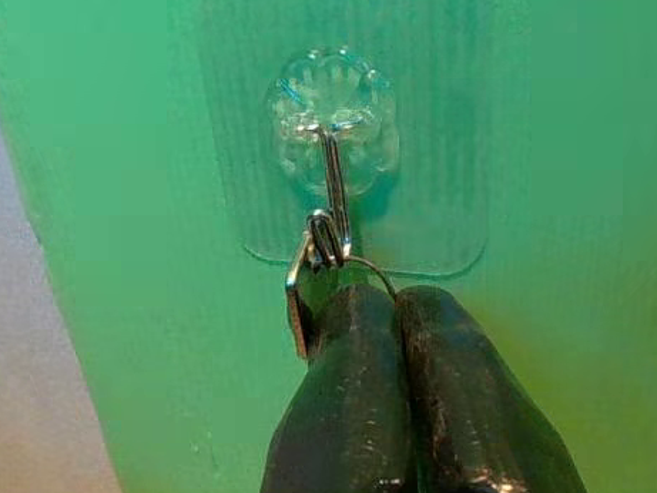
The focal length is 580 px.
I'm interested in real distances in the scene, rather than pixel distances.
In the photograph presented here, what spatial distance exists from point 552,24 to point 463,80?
0.014 m

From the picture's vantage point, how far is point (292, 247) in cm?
11.6

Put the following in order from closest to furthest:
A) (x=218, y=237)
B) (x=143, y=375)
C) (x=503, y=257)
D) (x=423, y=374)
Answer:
(x=423, y=374) → (x=503, y=257) → (x=218, y=237) → (x=143, y=375)

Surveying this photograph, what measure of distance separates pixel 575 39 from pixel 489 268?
3.7 centimetres

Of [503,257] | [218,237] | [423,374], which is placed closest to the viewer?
[423,374]

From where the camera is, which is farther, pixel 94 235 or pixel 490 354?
pixel 94 235

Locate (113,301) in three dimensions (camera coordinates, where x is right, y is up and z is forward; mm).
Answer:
(-56, -14, 152)

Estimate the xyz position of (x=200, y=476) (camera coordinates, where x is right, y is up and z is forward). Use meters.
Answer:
(-0.037, -0.066, 0.164)

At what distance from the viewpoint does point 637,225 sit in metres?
0.084

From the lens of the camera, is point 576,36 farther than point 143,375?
No

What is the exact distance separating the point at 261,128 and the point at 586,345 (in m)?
0.069

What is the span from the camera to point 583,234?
87 mm

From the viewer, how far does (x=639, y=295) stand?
0.086 meters

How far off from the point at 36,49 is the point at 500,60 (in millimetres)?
101

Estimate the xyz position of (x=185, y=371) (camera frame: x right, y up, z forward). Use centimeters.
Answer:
(-3.7, -3.2, 14.8)

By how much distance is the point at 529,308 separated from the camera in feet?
0.308

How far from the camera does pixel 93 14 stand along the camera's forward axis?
119 millimetres

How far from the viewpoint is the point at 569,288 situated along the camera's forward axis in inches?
3.55

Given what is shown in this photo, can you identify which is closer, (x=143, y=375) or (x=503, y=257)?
(x=503, y=257)

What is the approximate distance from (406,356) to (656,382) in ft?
0.137

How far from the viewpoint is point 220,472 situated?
0.158 m

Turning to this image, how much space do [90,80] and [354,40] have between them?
0.205 feet

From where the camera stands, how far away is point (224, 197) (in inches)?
4.73
